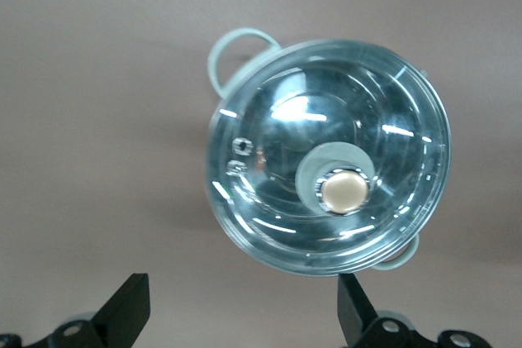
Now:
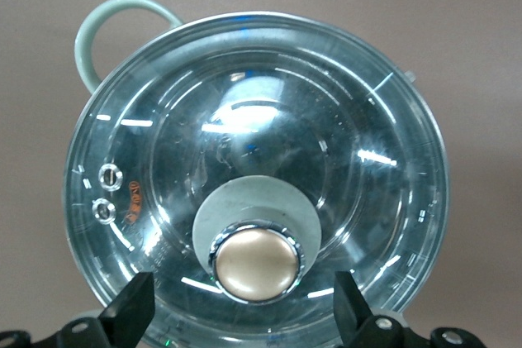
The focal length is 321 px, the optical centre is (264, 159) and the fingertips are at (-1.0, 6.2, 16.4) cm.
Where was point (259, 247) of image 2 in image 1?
[346, 181]
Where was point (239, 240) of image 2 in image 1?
[336, 178]
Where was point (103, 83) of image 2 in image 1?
[232, 87]
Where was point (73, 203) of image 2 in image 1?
[213, 163]
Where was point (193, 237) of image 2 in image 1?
[298, 182]
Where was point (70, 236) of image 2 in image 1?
[211, 186]
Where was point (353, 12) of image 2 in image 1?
[377, 22]
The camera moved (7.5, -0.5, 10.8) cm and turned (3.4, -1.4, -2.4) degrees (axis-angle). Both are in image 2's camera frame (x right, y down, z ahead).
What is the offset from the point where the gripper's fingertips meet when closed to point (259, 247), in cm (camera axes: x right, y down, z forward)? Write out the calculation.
In image 1: (346, 181)
Lens distortion: small
With the camera's turn undone = (346, 181) rotated by (-3.4, 1.4, 2.4) degrees = (354, 204)
Disparity in x = 354 − 259 = 95 px
Pixels from centre = 354 − 264 = 90 px
Depth = (focal length × move right − pixels from centre × move ahead) / disparity = (321 × 7.5 − 90 × 10.8) / 95 = (2407.5 − 972) / 95 = 1435.5 / 95 = 15.1 cm
Right of the camera = (x − centre x) × depth / focal length = (259 − 264) × 15.1 / 321 = -0.2 cm
Down from the camera = (y − centre y) × depth / focal length = (247 − 159) × 15.1 / 321 = 4.1 cm
Offset = (right, down, depth) − fingertips = (-0.2, 4.1, 15.1) − (-1.0, 6.2, 16.4) = (0.8, -2.1, -1.3) cm
Between the fingers? no
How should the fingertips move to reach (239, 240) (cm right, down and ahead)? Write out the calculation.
In image 1: (336, 178)
Lens distortion: small
With the camera's turn undone = (336, 178) rotated by (-3.4, 1.4, 2.4) degrees = (343, 201)
Disparity in x = 343 − 239 = 104 px
Pixels from centre = 343 − 264 = 79 px
Depth = (focal length × move right − pixels from centre × move ahead) / disparity = (321 × 7.5 − 79 × 10.8) / 104 = (2407.5 − 853.2) / 104 = 1554.3 / 104 = 14.9 cm
Right of the camera = (x − centre x) × depth / focal length = (239 − 264) × 14.9 / 321 = -1.2 cm
Down from the camera = (y − centre y) × depth / focal length = (240 − 159) × 14.9 / 321 = 3.8 cm
Offset = (right, down, depth) − fingertips = (-1.2, 3.8, 14.9) − (-1.0, 6.2, 16.4) = (-0.2, -2.4, -1.5) cm
Between the fingers? no
